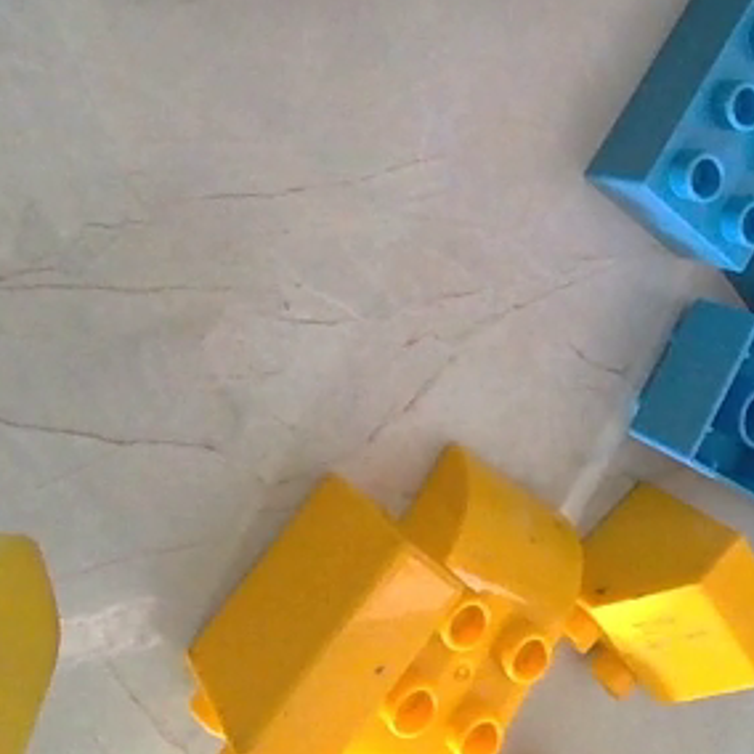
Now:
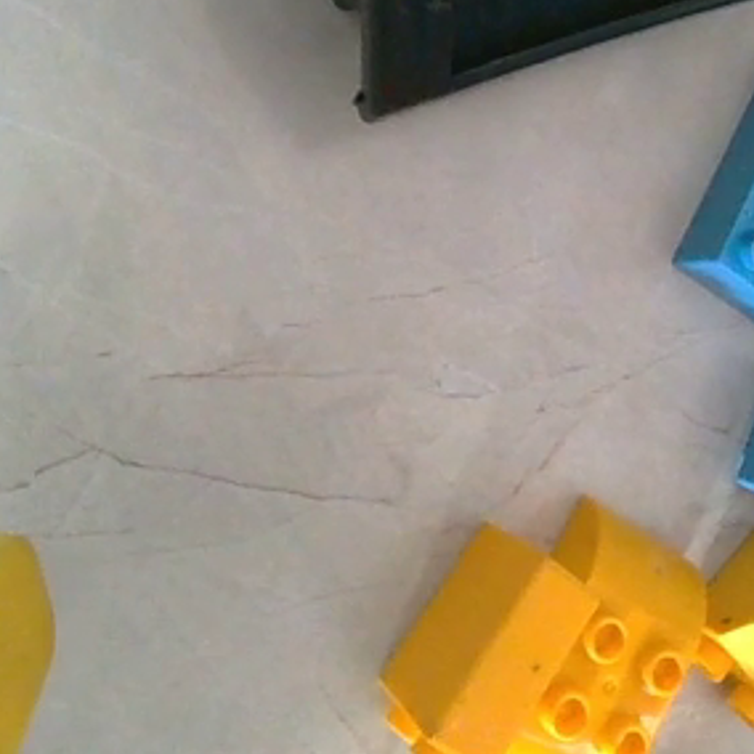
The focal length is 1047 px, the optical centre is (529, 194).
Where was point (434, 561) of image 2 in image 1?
[264, 517]
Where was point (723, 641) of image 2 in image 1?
[596, 613]
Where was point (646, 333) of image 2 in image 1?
[545, 257]
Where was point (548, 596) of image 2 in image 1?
[401, 585]
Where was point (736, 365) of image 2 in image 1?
[643, 298]
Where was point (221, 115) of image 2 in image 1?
out of view
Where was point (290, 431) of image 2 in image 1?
[88, 359]
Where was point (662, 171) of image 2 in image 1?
[586, 63]
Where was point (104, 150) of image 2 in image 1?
out of view
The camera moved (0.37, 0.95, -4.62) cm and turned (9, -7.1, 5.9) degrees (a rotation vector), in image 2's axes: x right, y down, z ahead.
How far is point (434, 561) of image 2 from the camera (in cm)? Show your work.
Match in image 1: (264, 517)
Lens distortion: small
Without the rotation = (264, 517) rotated by (-9, 7.1, -5.9) degrees = (430, 719)
Shift in y = 719 - 561 = 158 px
Pixels from centre = 719 - 194 = 525 px
Depth = (focal length × move down - pixels from centre × move ahead) / shift = (1047 × 0.95 - 525 × (-4.62)) / 158 = (994.65 - (-2425.5)) / 158 = 3420.15 / 158 = 21.6 cm
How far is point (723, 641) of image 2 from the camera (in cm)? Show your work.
Match in image 1: (596, 613)
Lens distortion: small
Without the rotation = (596, 613) rotated by (-9, 7.1, -5.9) degrees = (795, 811)
Shift in y = 811 - 641 = 170 px
Pixels from centre = 811 - 194 = 617 px
Depth = (focal length × move down - pixels from centre × move ahead) / shift = (1047 × 0.95 - 617 × (-4.62)) / 170 = (994.65 - (-2850.54)) / 170 = 3845.19 / 170 = 22.6 cm
